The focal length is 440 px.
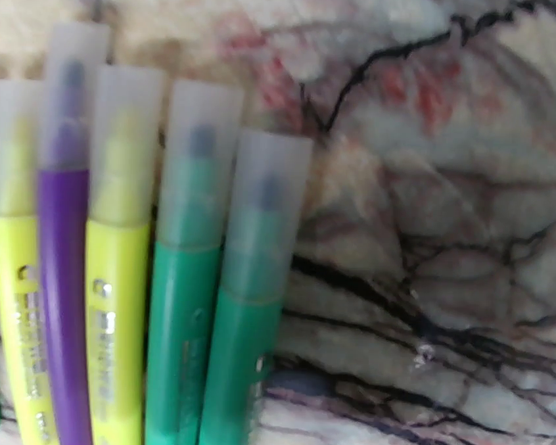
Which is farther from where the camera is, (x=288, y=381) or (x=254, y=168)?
(x=288, y=381)

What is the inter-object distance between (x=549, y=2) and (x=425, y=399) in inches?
4.30

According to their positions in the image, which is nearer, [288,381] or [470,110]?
[470,110]

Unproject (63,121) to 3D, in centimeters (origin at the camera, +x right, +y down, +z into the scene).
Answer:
(-5.0, -2.5, 9.3)

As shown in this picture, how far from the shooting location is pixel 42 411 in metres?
0.114

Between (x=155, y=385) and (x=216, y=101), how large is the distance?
0.070 m

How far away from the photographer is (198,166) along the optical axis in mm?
93

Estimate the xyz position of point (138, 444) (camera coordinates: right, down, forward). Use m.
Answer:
(-0.040, 0.065, 0.112)

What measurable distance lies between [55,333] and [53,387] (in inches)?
0.77

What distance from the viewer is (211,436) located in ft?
0.347

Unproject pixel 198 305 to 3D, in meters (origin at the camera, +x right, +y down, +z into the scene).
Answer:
(-0.018, 0.019, 0.098)

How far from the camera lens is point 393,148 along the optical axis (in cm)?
9.5

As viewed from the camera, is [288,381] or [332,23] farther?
[288,381]

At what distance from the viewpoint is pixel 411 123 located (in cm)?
9.3

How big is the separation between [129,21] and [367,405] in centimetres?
11.7

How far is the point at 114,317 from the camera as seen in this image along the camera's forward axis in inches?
3.90

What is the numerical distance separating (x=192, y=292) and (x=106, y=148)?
38 mm

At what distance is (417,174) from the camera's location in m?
0.096

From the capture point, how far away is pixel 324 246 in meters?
0.102

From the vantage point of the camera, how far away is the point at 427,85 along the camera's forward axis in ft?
0.297

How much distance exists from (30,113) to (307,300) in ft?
0.284
